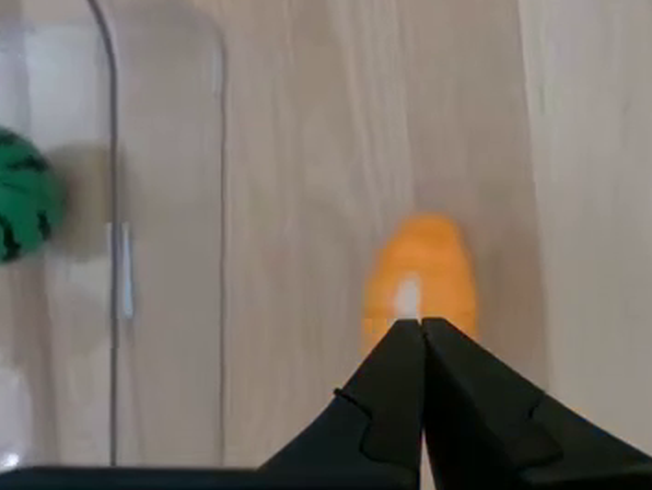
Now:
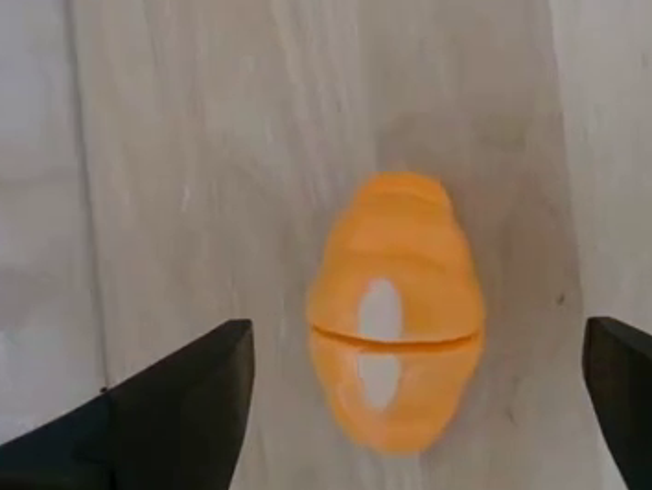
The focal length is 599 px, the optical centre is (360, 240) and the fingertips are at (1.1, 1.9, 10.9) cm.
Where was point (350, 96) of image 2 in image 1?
[399, 163]
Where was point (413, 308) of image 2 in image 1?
[429, 302]
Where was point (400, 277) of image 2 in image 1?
[423, 281]
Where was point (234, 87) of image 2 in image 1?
[325, 156]
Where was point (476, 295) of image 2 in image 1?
[471, 294]
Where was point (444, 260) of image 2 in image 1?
[453, 271]
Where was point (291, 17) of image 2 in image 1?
[364, 114]
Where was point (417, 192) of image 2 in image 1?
[439, 224]
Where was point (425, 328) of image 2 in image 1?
[435, 313]
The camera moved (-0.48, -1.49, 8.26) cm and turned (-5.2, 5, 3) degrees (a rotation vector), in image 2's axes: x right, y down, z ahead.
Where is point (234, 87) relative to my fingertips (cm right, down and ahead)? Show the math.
Same point in image 1: (325, 156)
Lens distortion: small
Corrected for the turn = (325, 156) rotated by (5.2, -5, -3) degrees = (265, 102)
Parallax in x = 265 - 234 = 31 px
Pixels from centre = 265 - 360 = -95 px
Depth = (focal length · move right - pixels from centre · move ahead) / parallax = (599 · (-0.48) - (-95) · 8.26) / 31 = (-287.52 - (-784.7)) / 31 = 497.18 / 31 = 16.0 cm
Right of the camera = (x - centre x) · depth / focal length = (234 - 360) · 16.0 / 599 = -3.4 cm
Down from the camera = (y - centre y) · depth / focal length = (87 - 240) · 16.0 / 599 = -4.1 cm
From the fingertips = (right, down, depth) - fingertips = (-3.4, -4.1, 16.0) - (1.1, 1.9, 10.9) = (-4.5, -6.0, 5.1) cm
Would closing now pinch that exact spot? no
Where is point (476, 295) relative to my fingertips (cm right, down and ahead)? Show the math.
Same point in image 1: (471, 294)
Lens distortion: small
Corrected for the turn = (471, 294) rotated by (5.2, -5, -3) degrees = (419, 235)
Parallax in y = 235 - 295 = -60 px
Pixels from centre = 235 - 240 = -5 px
Depth = (focal length · move down - pixels from centre · move ahead) / parallax = (599 · (-1.49) - (-5) · 8.26) / (-60) = (-892.51 - (-41.3)) / (-60) = -851.21 / (-60) = 14.2 cm
Right of the camera = (x - centre x) · depth / focal length = (476 - 360) · 14.2 / 599 = 2.7 cm
Down from the camera = (y - centre y) · depth / focal length = (295 - 240) · 14.2 / 599 = 1.3 cm
From the fingertips = (right, down, depth) - fingertips = (2.7, 1.3, 14.2) - (1.1, 1.9, 10.9) = (1.6, -0.6, 3.3) cm
Would closing now pinch that exact spot? no
